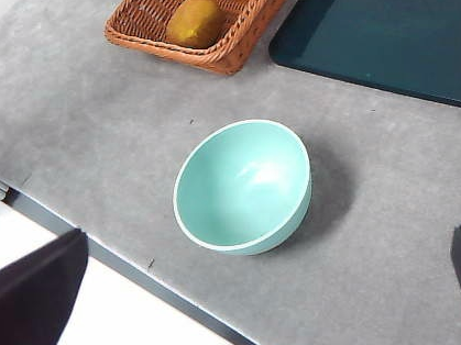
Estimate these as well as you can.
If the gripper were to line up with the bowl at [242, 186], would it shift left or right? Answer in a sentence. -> In this image, the bowl sits on the gripper's left.
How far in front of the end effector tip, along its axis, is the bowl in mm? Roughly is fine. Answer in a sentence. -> Looking down the gripper's axis, the fingertips are behind the bowl by 301 mm.
